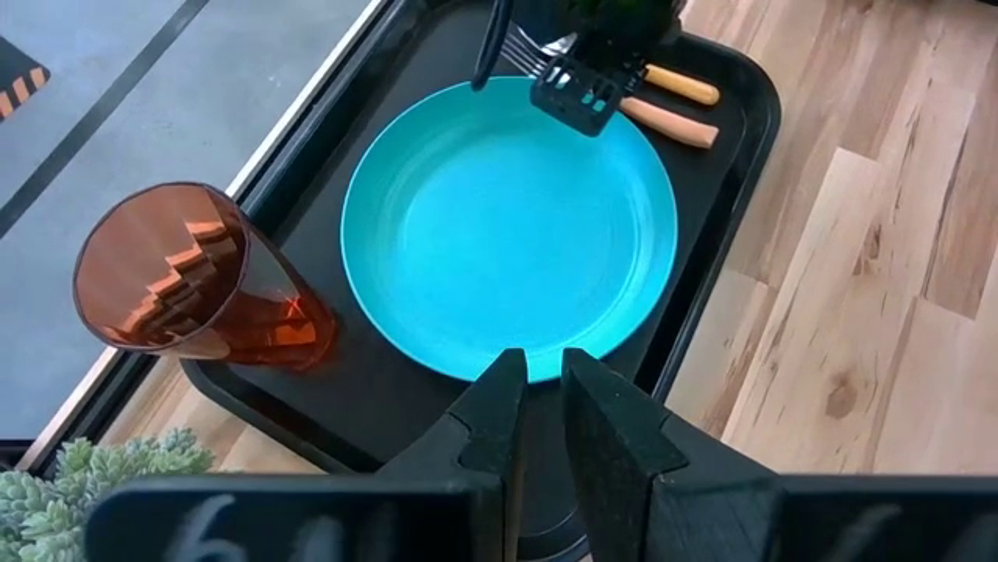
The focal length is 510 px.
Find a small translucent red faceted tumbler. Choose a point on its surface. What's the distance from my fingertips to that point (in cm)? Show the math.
Where the fingertips would meet: at (549, 374), depth ≈ 11.0 cm
Small translucent red faceted tumbler: at (197, 306), depth ≈ 30.9 cm
Forward = object depth - fingertip depth = 30.9 - 11.0 = 19.9 cm
Right of the fingertips ≈ -19.8 cm
Down from the fingertips ≈ -0.6 cm
Total distance = √(forward² + right² + down²) = √(19.9² + (-19.8)² + (-0.6)²) = 28.1 cm
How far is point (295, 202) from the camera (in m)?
0.43
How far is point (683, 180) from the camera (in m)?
0.42
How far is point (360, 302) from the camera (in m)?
0.36
